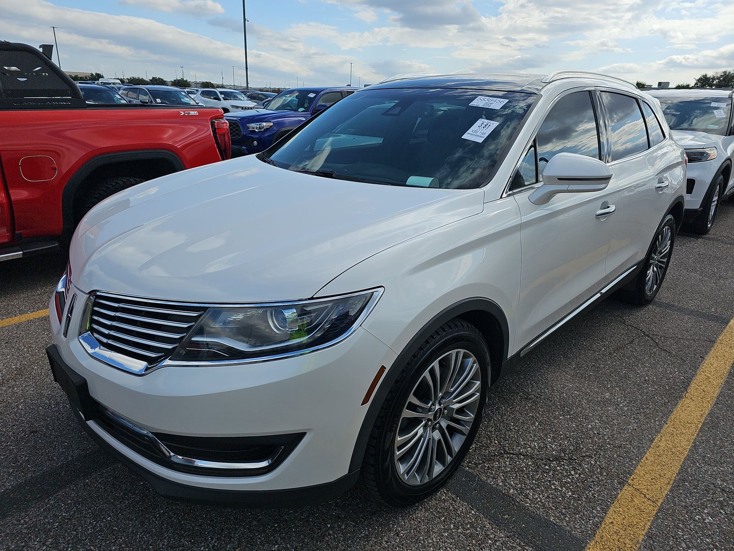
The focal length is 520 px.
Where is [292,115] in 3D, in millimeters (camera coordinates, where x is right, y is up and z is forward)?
(-1449, 3117, 10086)

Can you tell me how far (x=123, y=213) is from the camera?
7.57 feet

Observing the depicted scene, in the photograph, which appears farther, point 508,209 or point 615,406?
point 615,406

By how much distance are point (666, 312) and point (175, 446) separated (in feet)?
13.1

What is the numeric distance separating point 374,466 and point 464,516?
536 millimetres

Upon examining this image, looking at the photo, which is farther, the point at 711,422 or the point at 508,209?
the point at 711,422

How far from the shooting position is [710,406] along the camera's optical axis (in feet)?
9.55

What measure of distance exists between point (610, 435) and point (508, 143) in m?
1.55

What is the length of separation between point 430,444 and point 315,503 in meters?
0.56

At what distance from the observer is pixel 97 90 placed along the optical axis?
32.7ft

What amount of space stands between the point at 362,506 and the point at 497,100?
6.71 ft

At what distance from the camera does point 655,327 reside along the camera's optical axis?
12.8 ft

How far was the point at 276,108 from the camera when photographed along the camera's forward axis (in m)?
12.0

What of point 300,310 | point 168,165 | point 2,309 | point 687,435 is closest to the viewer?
point 300,310

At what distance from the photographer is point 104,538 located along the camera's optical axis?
1917 millimetres

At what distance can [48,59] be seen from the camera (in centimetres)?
506

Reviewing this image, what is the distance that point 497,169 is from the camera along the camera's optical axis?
231 cm

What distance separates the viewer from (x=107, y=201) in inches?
103

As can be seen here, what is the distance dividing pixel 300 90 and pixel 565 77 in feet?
33.6

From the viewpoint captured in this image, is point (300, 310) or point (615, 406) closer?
point (300, 310)

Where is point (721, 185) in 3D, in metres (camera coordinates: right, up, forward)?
(4.87, 1.24, 7.09)

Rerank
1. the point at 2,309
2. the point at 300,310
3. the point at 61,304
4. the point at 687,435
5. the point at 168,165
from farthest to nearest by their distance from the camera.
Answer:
the point at 168,165, the point at 2,309, the point at 687,435, the point at 61,304, the point at 300,310

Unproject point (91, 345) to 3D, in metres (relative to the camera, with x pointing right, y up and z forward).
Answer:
(-0.96, -0.24, 1.80)
